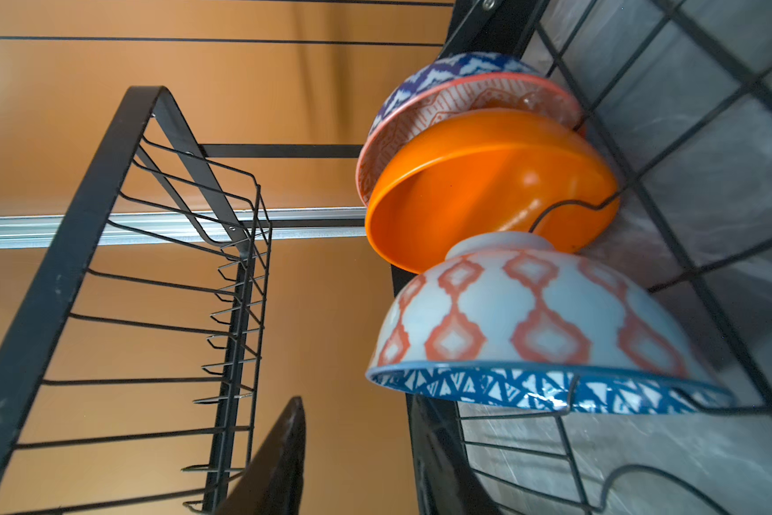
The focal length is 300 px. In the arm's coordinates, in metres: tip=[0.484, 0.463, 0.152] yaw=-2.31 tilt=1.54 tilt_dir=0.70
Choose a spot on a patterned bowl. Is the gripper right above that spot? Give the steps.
Patterned bowl: pixel (472, 80)
Going straight down, the gripper lands at: (354, 411)
Offset right in the picture ≈ -0.056 m, ignoring height (the point only appears right of the landing spot because of the viewpoint)
Offset up in the picture ≈ 0.096 m
Picture right, in the arm's axes = (cos(yaw), sin(yaw)) = (cos(-2.31), sin(-2.31)) = (-0.674, -0.739)
Picture up, in the arm's axes = (-sin(yaw), cos(yaw)) = (0.739, -0.674)
Move = offset right × picture right + offset up × picture up = -0.056 × (-0.674, -0.739) + 0.096 × (0.739, -0.674) = (0.109, -0.023) m
New position = tip + move = (0.484, 0.463) + (0.109, -0.023) = (0.593, 0.440) m
Distance to move = √(0.109² + (-0.023)²) = 0.111 m
Lined up (within 0.02 m)? 0.111 ≥ 0.02, so no
